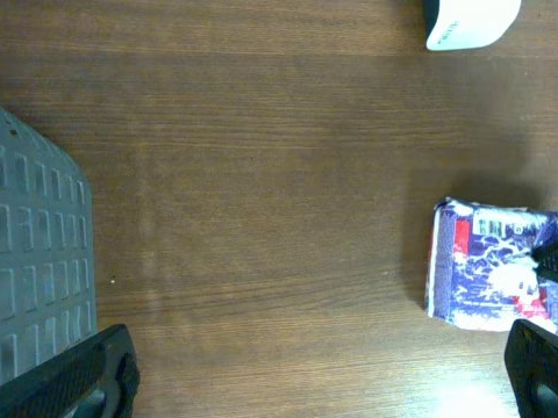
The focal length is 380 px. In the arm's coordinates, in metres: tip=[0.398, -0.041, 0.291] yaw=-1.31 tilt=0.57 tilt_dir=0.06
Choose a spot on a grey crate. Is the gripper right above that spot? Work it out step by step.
Grey crate: pixel (23, 314)
Where the gripper would land: (285, 272)
Gap right in the picture ≈ -0.163 m
Gap up in the picture ≈ -0.018 m
Picture right, in the arm's axes = (cos(yaw), sin(yaw)) = (cos(-1.31), sin(-1.31)) = (0.258, -0.966)
Picture up, in the arm's axes = (-sin(yaw), cos(yaw)) = (0.966, 0.258)
Move = gap right · picture right + gap up · picture up = -0.163 · (0.258, -0.966) + (-0.018) · (0.966, 0.258) = (-0.059, 0.153) m
Goal = tip + move = (0.398, -0.041) + (-0.059, 0.153) = (0.339, 0.112) m
Distance to move = √((-0.059)² + 0.153²) = 0.164 m
Lined up (within 0.02 m)? 0.164 ≥ 0.02, so no
